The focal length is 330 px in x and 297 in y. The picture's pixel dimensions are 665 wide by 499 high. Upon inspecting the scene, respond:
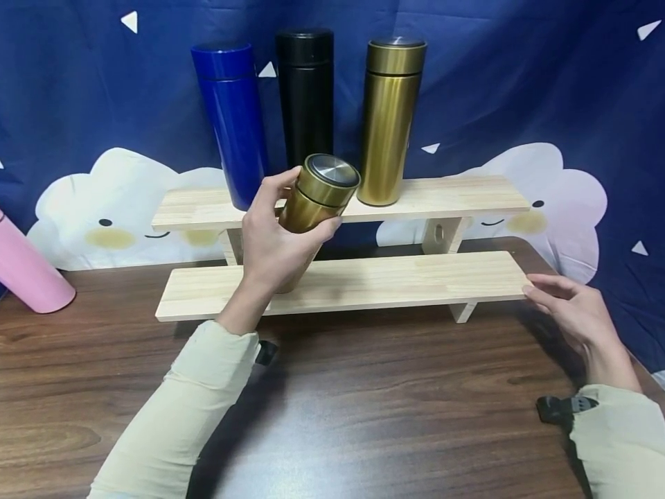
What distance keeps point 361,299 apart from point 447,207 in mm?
199

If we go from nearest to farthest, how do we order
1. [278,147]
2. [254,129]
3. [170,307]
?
1. [254,129]
2. [170,307]
3. [278,147]

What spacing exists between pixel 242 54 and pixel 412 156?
284 mm

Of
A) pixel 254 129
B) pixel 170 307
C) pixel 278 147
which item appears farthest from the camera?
pixel 278 147

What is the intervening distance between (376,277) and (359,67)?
0.323 meters

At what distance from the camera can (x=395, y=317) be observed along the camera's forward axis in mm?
547

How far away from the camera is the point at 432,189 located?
532 millimetres

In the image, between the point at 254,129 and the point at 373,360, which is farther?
the point at 373,360

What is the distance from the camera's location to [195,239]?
0.623 metres

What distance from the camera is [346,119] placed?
469mm

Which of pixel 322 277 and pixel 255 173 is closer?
pixel 255 173

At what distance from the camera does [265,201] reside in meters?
0.322

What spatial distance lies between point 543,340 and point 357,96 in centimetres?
49.2

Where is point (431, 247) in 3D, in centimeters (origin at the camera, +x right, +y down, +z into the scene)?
(18.9, -0.4, 63.7)

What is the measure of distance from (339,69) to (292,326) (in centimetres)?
41.9

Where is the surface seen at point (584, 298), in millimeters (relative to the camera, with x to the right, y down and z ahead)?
(328, 70, 434)

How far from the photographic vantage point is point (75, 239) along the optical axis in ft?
1.925

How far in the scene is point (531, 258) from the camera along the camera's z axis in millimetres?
652

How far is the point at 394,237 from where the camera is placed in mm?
678

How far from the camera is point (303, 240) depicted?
1.117ft

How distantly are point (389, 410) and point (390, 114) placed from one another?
41.9 cm

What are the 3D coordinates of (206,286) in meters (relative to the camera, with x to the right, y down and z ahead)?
(-0.198, 0.065, 0.517)

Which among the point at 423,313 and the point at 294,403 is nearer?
the point at 294,403
